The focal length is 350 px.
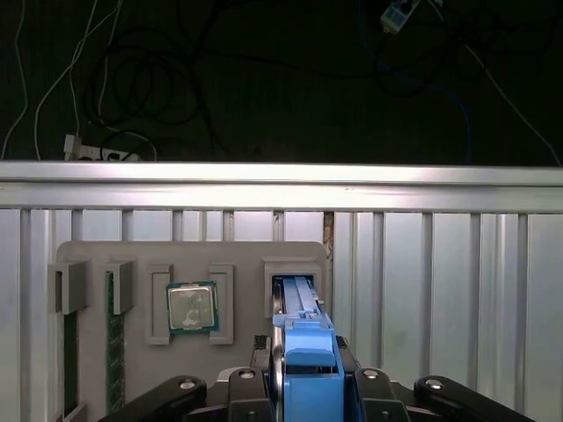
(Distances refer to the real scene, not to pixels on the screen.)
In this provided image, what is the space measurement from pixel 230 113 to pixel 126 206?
0.888 meters

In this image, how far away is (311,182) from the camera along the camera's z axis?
278 millimetres

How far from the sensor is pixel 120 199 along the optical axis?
0.900 ft

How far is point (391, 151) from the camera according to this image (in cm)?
112.5

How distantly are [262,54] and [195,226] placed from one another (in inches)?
38.41

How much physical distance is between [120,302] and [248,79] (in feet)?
3.251

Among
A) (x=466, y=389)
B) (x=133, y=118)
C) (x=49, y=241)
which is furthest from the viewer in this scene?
(x=133, y=118)

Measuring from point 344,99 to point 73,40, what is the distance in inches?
35.02

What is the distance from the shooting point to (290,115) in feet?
3.638

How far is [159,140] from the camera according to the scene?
3.611 ft

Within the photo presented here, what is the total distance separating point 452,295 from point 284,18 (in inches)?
42.45

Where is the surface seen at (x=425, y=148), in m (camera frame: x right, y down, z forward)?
(0.469, -0.220, 1.129)

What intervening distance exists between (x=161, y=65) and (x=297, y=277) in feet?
3.552

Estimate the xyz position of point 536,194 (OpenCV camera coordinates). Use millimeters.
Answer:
(209, -17, 282)

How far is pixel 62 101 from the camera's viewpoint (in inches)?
43.39

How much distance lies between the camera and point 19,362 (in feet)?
0.895

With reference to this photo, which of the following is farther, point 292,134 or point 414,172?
point 292,134

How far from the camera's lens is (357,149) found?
3.675 feet

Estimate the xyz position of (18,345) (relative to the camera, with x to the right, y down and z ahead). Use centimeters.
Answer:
(-20.8, 10.3, 27.2)

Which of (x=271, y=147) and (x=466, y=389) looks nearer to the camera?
(x=466, y=389)

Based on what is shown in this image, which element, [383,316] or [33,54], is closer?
[383,316]

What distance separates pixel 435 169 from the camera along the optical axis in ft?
0.915

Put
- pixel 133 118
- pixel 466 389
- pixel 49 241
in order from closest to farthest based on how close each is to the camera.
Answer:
1. pixel 466 389
2. pixel 49 241
3. pixel 133 118
